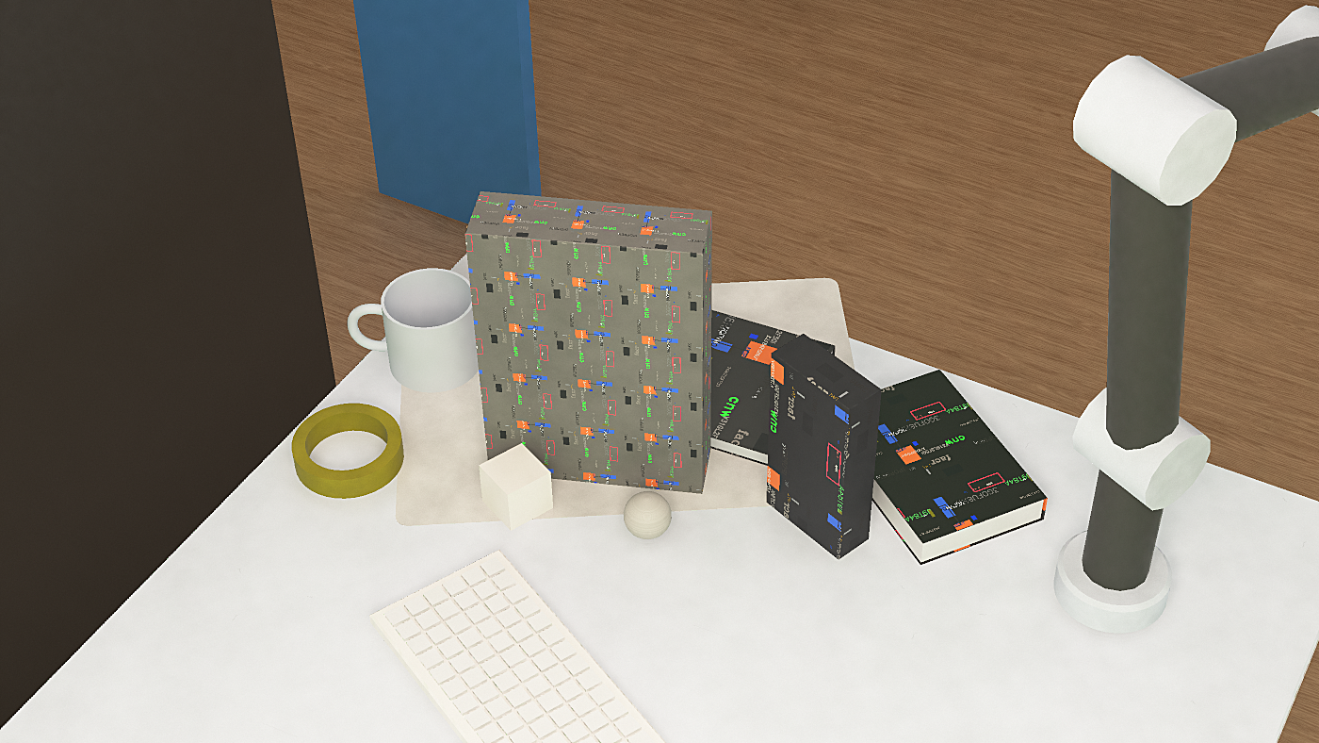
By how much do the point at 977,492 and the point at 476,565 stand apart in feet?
1.47

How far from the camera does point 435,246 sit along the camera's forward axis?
334.9 cm

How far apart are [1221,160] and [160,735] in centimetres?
94.2

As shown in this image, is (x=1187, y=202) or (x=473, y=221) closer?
(x=1187, y=202)

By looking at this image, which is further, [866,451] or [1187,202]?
[866,451]

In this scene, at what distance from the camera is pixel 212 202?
2.14 meters

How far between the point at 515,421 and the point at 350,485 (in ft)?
0.53

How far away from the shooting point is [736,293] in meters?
2.03

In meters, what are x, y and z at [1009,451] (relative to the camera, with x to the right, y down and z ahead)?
(0.325, 0.074, 1.857)

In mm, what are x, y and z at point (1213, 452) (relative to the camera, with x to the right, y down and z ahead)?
(822, 120, 2971)

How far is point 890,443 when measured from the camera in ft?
5.99

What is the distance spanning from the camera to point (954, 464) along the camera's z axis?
5.921 ft

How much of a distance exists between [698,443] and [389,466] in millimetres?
286

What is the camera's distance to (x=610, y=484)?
1830 millimetres

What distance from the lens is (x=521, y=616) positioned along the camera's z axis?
1.70 metres

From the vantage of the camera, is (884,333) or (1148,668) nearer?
(1148,668)

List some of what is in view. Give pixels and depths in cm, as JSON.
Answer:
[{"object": "cube", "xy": [516, 487], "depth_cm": 176.7}, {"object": "ball", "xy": [647, 515], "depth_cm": 175.3}]

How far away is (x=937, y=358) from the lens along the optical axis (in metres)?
3.13
